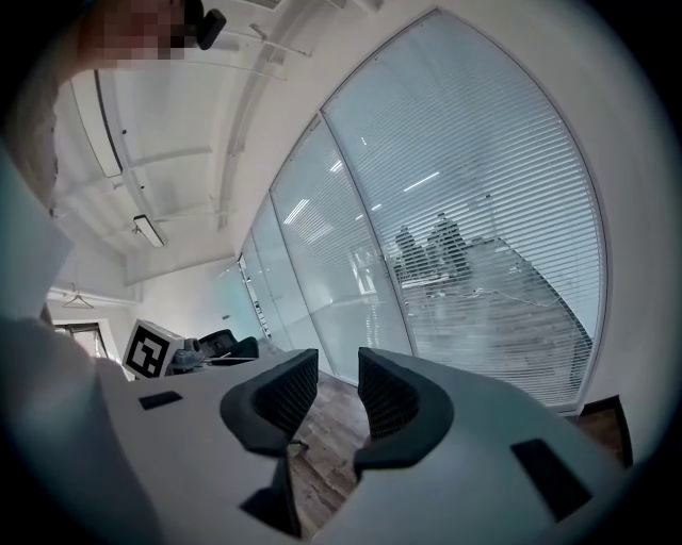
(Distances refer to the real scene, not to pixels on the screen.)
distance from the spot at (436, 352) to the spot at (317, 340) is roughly one hundred thirty-five centimetres
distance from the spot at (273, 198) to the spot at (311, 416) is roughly two hundred thirty-six centimetres
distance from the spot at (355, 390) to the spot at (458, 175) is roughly one hundred ninety-two centimetres
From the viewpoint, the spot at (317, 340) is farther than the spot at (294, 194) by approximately forty-three centimetres.
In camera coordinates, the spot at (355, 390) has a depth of one hundred forty-four centimetres.
